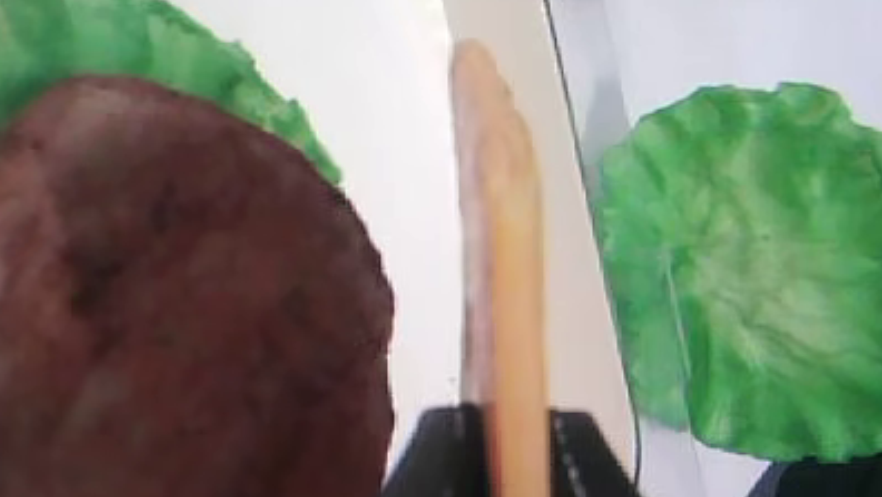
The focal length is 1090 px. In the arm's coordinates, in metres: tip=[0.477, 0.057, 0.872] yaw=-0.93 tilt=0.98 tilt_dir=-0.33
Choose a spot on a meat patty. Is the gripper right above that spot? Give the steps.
Meat patty: pixel (112, 408)
Where the gripper would land: (209, 431)
Offset right in the picture ≈ -0.016 m
Offset up in the picture ≈ 0.004 m
Picture right, in the arm's axes = (cos(yaw), sin(yaw)) = (cos(-0.93), sin(-0.93)) = (0.598, -0.802)
Picture up, in the arm's axes = (-sin(yaw), cos(yaw)) = (0.802, 0.598)
Move = offset right · picture right + offset up · picture up = -0.016 · (0.598, -0.802) + 0.004 · (0.802, 0.598) = (-0.006, 0.015) m
Target = tip + move = (0.477, 0.057) + (-0.006, 0.015) = (0.471, 0.072) m
Length of the move = √((-0.006)² + 0.015²) = 0.016 m
Lined up (within 0.02 m)? 0.016 < 0.02, so yes
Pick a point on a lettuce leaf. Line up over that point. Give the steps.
Lettuce leaf: pixel (800, 273)
Where the gripper would land: (209, 431)
Offset right in the picture ≈ 0.200 m
Offset up in the picture ≈ 0.029 m
Picture right, in the arm's axes = (cos(yaw), sin(yaw)) = (cos(-0.93), sin(-0.93)) = (0.598, -0.802)
Picture up, in the arm's axes = (-sin(yaw), cos(yaw)) = (0.802, 0.598)
Move = offset right · picture right + offset up · picture up = 0.200 · (0.598, -0.802) + 0.029 · (0.802, 0.598) = (0.143, -0.143) m
Target = tip + move = (0.477, 0.057) + (0.143, -0.143) = (0.620, -0.086) m
Length of the move = √(0.143² + (-0.143)²) = 0.202 m
Lined up before moving (within 0.02 m)? 0.202 ≥ 0.02, so no
